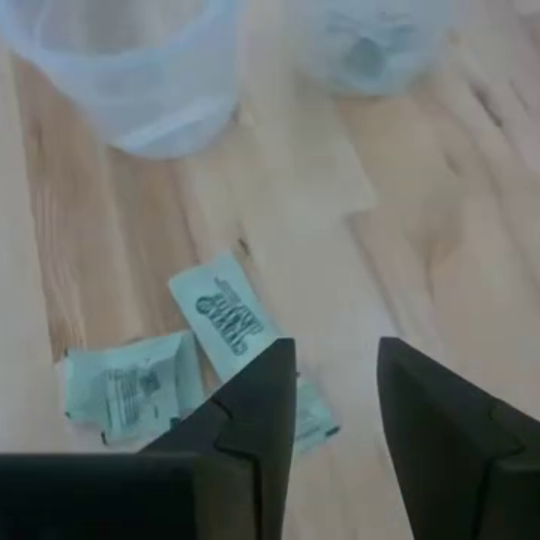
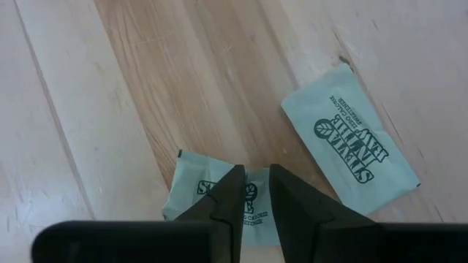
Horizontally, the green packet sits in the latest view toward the right.
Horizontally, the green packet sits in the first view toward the left.
